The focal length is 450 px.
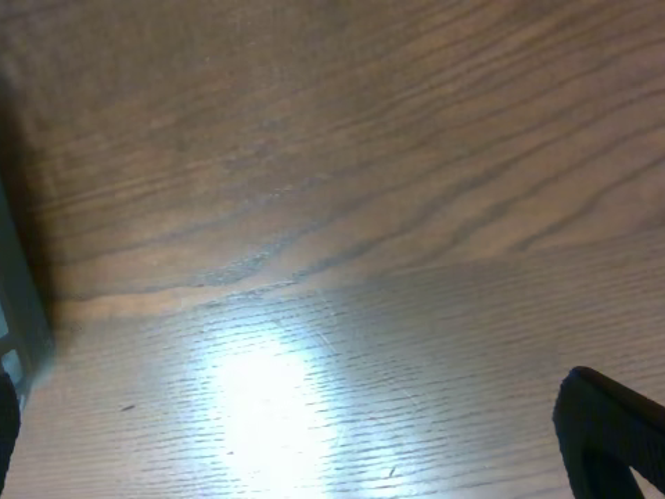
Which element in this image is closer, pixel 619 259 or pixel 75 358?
pixel 619 259

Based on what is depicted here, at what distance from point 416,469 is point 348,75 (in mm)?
244

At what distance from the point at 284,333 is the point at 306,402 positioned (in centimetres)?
4.9

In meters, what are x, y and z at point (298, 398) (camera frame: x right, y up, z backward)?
(-0.022, -0.096, -0.288)

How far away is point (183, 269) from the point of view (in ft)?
0.90

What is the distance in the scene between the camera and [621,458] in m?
0.08

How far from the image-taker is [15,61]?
252mm

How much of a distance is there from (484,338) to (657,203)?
4.49 inches

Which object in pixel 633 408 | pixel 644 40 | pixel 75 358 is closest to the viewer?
pixel 633 408

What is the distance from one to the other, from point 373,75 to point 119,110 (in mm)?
149

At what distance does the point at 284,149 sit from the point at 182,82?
0.07 meters

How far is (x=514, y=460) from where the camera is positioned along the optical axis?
288mm

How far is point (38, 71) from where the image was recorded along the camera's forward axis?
0.25 meters

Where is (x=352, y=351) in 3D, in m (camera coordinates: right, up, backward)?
(0.012, -0.063, -0.279)

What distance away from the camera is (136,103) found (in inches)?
10.01

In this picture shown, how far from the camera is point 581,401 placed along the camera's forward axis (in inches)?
3.38

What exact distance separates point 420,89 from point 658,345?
7.69 inches

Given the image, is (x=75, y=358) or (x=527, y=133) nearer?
(x=527, y=133)

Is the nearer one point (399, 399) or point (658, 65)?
point (658, 65)

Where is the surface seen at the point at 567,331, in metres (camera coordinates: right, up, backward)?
(0.133, -0.047, -0.269)

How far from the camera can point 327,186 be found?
259mm

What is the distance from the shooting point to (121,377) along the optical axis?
0.29 metres

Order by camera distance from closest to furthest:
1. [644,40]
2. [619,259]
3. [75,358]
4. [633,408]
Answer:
[633,408] → [644,40] → [619,259] → [75,358]
